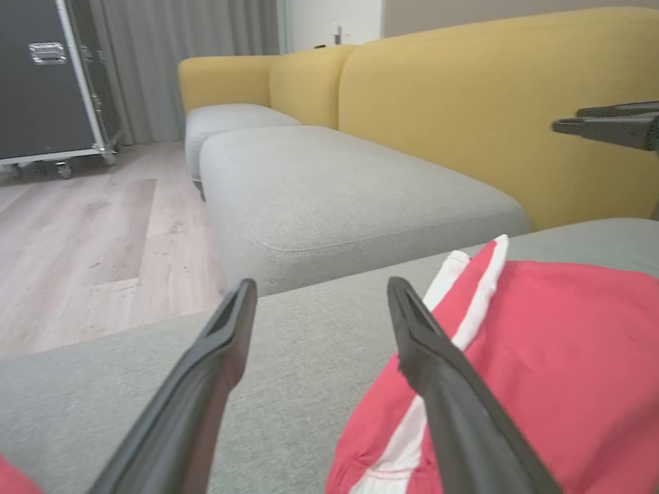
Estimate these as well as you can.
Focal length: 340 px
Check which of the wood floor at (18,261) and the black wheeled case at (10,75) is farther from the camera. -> the black wheeled case
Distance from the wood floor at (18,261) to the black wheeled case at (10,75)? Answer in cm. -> ~126.1cm
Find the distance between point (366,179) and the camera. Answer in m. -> ~0.685m
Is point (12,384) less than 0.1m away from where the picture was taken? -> nope
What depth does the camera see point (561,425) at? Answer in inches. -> ~6.3in
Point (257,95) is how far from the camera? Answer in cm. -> ~242.5cm
